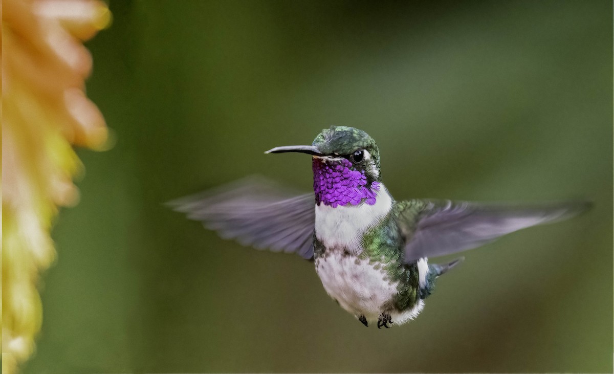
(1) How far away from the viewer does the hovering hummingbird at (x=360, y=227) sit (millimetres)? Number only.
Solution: 171
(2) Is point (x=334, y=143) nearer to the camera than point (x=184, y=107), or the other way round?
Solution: point (x=334, y=143)
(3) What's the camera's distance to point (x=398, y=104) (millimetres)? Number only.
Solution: 231
